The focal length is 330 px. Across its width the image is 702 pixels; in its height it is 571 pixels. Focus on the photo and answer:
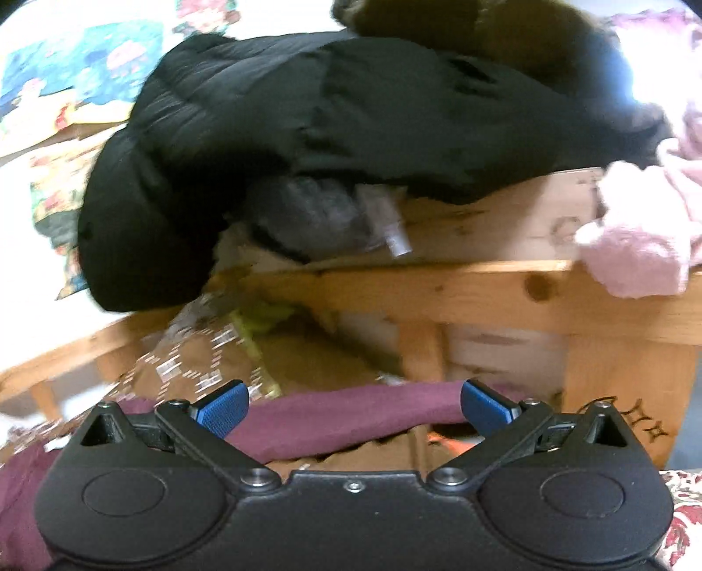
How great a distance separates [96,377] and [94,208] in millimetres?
408

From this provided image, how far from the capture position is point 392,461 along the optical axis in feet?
0.670

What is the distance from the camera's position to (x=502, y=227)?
255 millimetres

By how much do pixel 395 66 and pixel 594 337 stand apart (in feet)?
0.814

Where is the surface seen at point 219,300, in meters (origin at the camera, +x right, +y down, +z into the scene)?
(-0.239, -0.006, 0.542)

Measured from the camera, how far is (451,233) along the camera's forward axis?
0.290 metres

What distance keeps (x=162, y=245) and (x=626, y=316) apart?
1.580ft

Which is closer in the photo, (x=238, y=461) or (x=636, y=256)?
(x=238, y=461)

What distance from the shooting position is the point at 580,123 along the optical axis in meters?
0.181

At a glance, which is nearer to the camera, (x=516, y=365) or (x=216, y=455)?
(x=216, y=455)

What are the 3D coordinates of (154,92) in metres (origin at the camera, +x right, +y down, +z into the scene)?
(-0.346, -0.364, 0.396)

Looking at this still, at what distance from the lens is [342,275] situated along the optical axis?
0.398 meters

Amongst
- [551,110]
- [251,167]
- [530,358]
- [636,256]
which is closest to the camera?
[636,256]

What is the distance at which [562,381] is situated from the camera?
0.817 ft

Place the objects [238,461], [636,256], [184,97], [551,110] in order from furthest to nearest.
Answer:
[184,97] → [551,110] → [636,256] → [238,461]

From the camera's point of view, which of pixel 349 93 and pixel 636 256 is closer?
pixel 636 256

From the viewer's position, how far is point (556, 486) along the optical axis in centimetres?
4.6

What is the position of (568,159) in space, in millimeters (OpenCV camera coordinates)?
(167, -113, 199)

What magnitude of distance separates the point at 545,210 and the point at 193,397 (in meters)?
0.450

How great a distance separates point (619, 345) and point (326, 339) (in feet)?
1.110

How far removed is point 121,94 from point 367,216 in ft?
2.569

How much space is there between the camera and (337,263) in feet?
1.363

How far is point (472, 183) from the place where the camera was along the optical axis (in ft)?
0.689
